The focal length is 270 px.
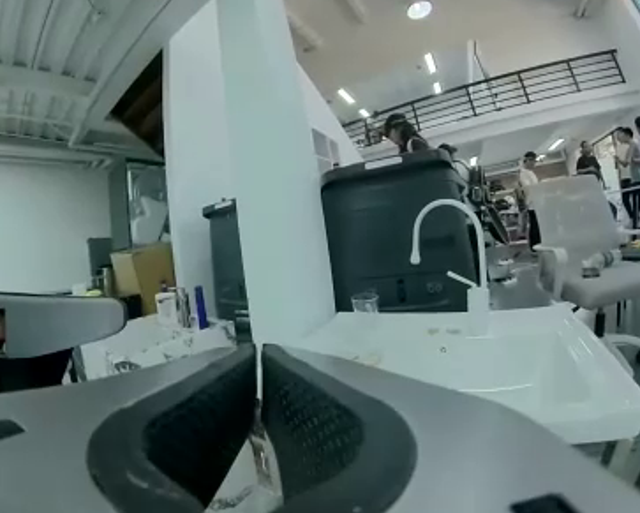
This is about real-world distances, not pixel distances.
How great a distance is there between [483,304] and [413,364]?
239mm

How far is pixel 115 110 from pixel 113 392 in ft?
10.921

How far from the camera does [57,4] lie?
0.739 metres

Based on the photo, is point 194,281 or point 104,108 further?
point 104,108

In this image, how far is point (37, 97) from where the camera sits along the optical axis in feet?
4.897

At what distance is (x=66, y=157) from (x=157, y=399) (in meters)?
4.162

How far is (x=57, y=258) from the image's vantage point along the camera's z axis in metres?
2.459

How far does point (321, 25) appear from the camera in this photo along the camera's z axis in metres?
4.605

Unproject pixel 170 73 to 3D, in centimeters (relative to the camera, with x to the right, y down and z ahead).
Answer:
(-97.2, -123.6, 133.1)

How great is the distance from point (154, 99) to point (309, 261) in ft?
8.486

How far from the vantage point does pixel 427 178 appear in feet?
3.058

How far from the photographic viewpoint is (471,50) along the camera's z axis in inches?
173.06

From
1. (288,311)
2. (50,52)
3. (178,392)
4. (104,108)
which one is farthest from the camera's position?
(104,108)

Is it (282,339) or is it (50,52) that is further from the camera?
(50,52)

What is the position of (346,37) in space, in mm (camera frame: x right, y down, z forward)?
(847, -4931, 4966)

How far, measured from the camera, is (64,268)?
8.337 ft

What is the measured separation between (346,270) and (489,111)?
18.293 feet

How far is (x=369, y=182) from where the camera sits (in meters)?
0.977

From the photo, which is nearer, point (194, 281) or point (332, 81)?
point (194, 281)

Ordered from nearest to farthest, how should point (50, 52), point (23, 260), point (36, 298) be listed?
point (36, 298)
point (50, 52)
point (23, 260)

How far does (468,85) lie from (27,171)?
7.797 metres

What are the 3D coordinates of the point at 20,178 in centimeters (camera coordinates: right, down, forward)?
(-381.8, -87.5, 197.5)

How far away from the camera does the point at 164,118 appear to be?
4.612 ft
